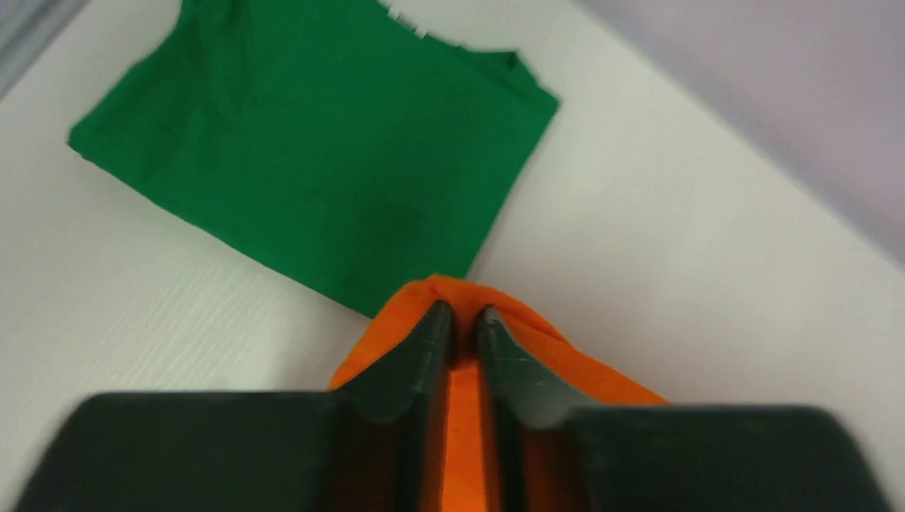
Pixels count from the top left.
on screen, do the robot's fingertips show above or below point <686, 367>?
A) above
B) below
A

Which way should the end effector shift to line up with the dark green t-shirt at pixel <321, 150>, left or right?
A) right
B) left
B

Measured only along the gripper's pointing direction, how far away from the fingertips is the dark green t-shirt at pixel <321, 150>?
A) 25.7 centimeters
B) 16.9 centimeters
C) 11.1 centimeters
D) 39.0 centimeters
B

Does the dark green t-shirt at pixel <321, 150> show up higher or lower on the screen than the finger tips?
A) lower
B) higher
B

